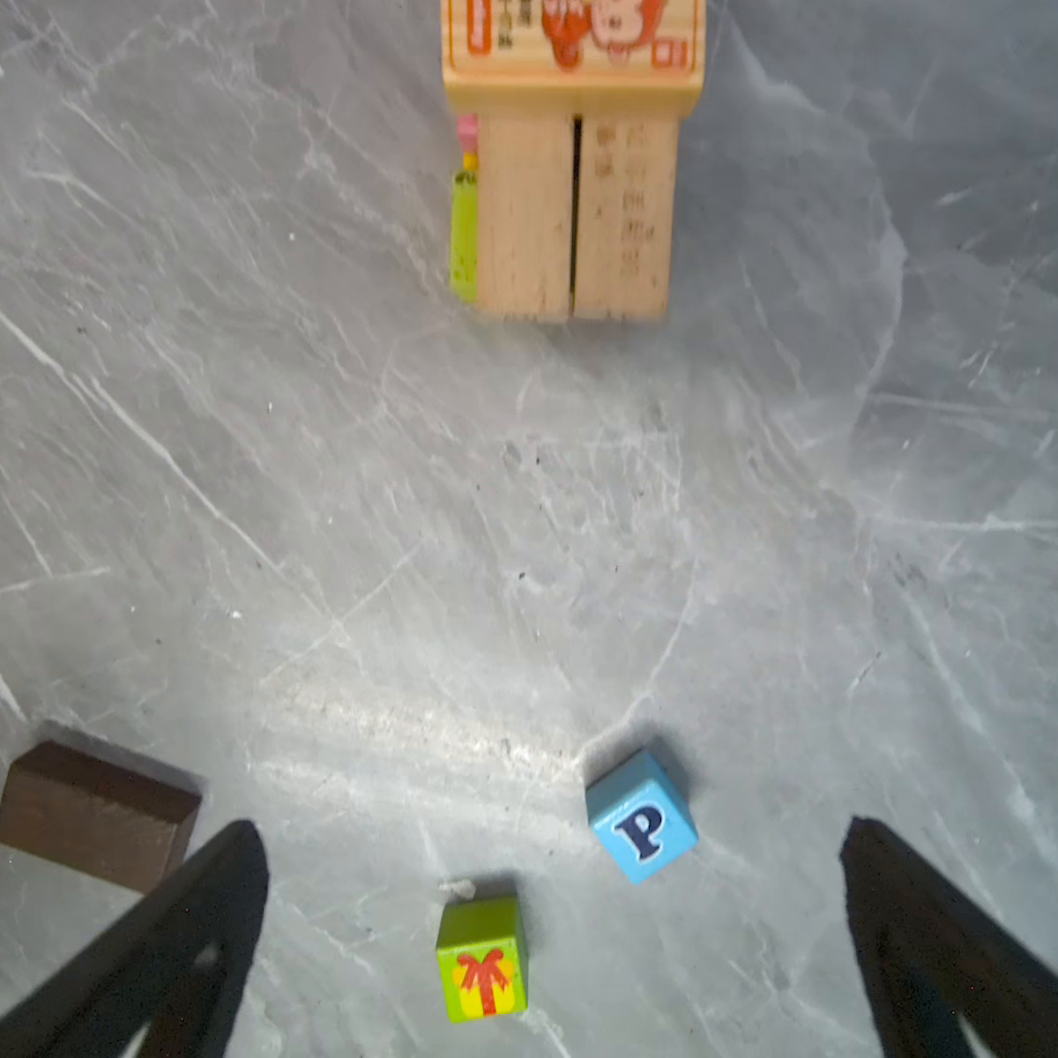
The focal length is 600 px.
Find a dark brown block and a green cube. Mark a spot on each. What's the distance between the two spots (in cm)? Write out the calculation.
Dark brown block: at (87, 813), depth ~ 20.5 cm
Green cube: at (480, 953), depth ~ 21.0 cm
Offset across the image ~ 14.4 cm
Depth offset = 21.0 - 20.5 = 0.5 cm
Straight-line distance = sqrt(offset across the image**2 + depth offset**2) = sqrt(14.4**2 + 0.5**2) = 14.4 cm
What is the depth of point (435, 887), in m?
0.227
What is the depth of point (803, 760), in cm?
22.2
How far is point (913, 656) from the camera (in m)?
0.218
